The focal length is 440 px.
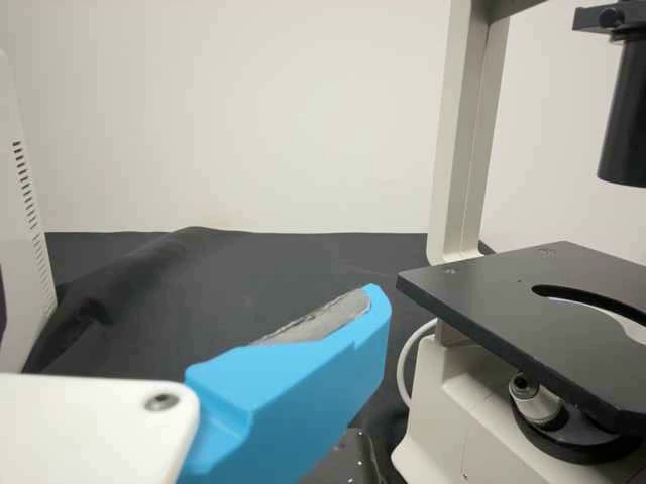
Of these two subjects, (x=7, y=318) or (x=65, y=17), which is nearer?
(x=7, y=318)

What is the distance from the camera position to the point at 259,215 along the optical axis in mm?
1085

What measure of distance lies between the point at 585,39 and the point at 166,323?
0.939 meters

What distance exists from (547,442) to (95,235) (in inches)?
43.61

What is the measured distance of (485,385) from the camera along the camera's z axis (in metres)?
0.338

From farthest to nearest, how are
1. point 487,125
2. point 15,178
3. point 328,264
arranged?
point 328,264 → point 15,178 → point 487,125

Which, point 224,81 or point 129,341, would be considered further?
point 224,81

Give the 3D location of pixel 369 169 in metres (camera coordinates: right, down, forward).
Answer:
(0.109, -0.168, 1.038)

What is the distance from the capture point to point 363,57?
0.954 meters

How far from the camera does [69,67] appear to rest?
39.11 inches

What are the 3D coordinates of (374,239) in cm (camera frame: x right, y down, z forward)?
(12.5, -0.4, 107.1)

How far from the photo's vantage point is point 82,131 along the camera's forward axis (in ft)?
3.416

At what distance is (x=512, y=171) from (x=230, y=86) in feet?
2.140

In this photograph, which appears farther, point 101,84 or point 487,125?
point 101,84

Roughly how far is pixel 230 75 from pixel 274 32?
0.131 m

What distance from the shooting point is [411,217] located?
1.070 meters

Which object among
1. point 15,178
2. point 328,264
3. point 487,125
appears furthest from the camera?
point 328,264

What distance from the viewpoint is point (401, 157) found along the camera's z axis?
1.026 m

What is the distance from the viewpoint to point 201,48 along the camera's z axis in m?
0.969

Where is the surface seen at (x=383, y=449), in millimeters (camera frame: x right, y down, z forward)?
(55, 192, 408)

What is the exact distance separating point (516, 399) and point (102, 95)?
3.478 feet

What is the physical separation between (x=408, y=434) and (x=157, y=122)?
0.902 meters

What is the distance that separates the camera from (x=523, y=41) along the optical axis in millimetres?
885
